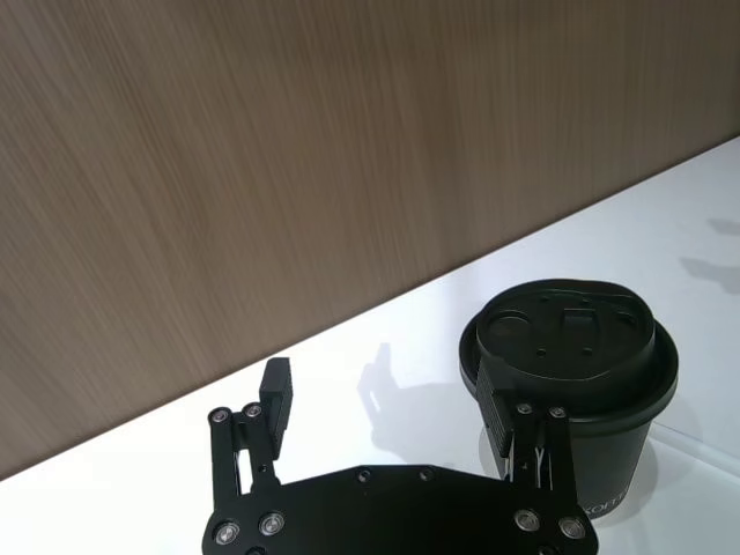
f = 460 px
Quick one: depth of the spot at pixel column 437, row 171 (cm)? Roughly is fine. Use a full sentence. Measured from the camera, the spot at pixel column 437, row 171 is 42 centimeters away.
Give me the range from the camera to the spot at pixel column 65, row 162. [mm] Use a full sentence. The spot at pixel column 65, row 162 sits 291 millimeters from the camera.
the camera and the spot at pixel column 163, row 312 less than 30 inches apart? yes
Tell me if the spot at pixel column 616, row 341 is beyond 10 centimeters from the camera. yes
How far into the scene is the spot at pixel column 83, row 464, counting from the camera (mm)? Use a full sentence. The distance from the camera to the spot at pixel column 83, row 464 is 339 millimeters.
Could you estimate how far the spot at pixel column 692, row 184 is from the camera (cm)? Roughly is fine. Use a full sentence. From the viewpoint of this photo, the spot at pixel column 692, row 184 is 53 centimeters away.
